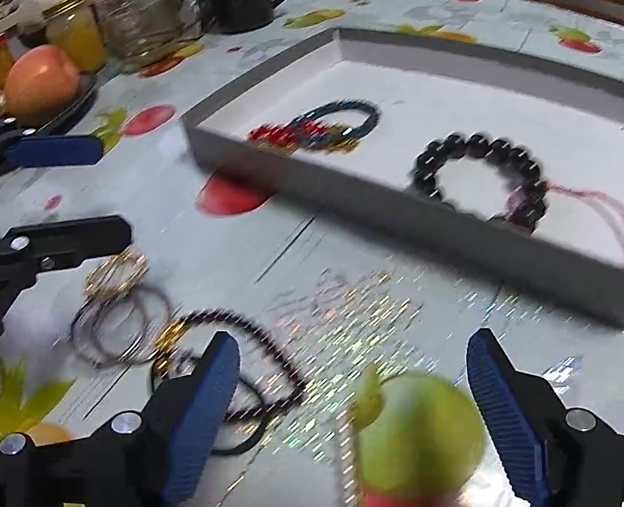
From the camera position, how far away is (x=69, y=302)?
0.217 metres

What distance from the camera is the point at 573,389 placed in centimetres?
13.9

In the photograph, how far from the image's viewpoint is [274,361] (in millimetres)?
175

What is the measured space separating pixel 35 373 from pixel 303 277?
15.8 cm

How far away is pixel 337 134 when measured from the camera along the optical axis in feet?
0.887

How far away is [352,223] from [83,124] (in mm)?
342

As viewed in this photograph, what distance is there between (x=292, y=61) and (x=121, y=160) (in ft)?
0.547

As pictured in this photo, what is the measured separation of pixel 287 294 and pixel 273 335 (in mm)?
23

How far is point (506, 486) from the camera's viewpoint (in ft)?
0.398

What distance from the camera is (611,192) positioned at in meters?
0.201

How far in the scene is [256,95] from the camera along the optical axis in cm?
31.6

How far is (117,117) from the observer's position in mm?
381

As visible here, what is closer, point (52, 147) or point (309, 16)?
point (52, 147)

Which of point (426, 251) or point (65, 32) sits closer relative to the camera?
point (426, 251)

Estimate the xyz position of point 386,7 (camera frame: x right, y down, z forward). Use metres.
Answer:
(0.096, -0.332, 0.493)

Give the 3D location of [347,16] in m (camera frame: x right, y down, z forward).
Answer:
(0.041, -0.307, 0.483)

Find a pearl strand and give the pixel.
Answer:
(354,483)

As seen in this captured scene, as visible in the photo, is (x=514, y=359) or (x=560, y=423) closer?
(x=560, y=423)
